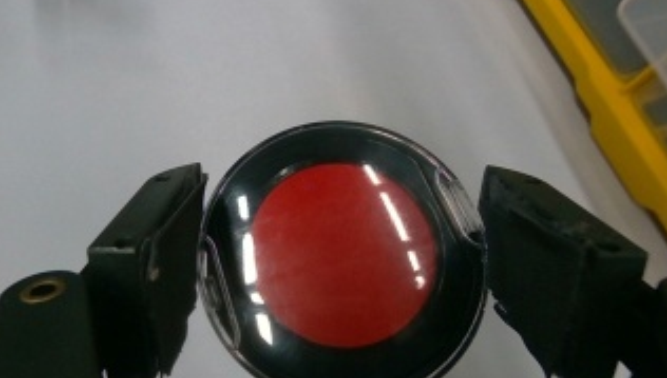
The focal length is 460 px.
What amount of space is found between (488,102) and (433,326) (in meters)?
0.245

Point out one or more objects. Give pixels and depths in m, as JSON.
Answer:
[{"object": "round case", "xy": [345, 262], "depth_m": 0.079}]

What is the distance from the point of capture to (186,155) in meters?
0.256

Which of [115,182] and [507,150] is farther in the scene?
[507,150]

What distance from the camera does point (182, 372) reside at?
216 mm

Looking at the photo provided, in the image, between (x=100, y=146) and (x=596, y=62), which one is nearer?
(x=100, y=146)

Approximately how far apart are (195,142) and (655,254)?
265 millimetres

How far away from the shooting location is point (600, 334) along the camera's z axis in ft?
0.237

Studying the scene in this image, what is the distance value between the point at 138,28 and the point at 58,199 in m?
0.121

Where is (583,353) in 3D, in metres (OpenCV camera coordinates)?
(0.038, 0.025, 0.073)

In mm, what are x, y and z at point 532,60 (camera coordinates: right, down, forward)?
(131, -85, 311)

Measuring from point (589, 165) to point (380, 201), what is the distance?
249 mm

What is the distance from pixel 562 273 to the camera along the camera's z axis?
0.074m

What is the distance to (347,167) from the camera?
8.6cm

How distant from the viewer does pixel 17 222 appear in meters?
0.231

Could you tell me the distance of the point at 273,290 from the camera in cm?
7.7

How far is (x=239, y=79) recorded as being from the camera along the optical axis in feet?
0.916
